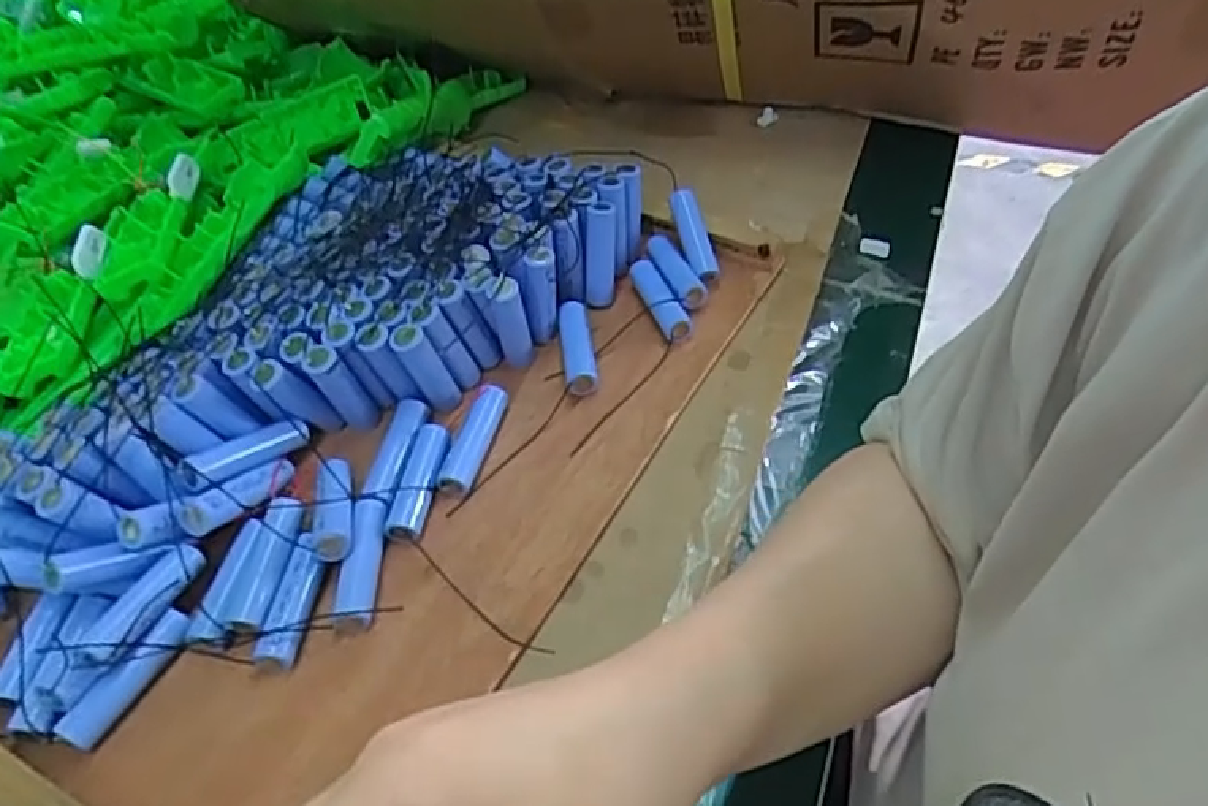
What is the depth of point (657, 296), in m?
0.571
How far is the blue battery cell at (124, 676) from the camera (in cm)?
41.5
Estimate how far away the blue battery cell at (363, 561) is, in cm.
45.4
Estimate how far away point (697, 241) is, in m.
0.598
